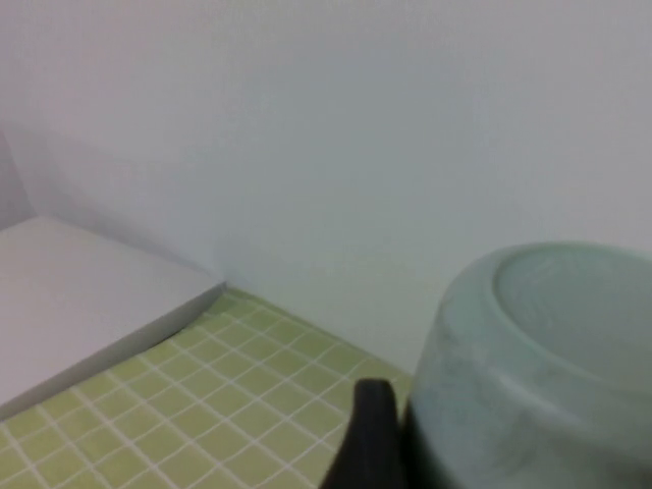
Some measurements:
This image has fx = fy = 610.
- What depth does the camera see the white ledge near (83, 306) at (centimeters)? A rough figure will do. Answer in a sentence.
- The distance between the lens and the white ledge near (83, 306) is 90 centimeters.
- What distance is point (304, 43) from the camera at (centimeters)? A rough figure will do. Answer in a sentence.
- Point (304, 43) sits 58 centimeters from the camera.
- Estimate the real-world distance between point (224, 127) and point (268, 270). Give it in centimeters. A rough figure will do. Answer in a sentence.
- A string stretched from point (224, 127) to point (268, 270) would measure 20 centimeters.
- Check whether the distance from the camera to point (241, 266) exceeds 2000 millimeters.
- no
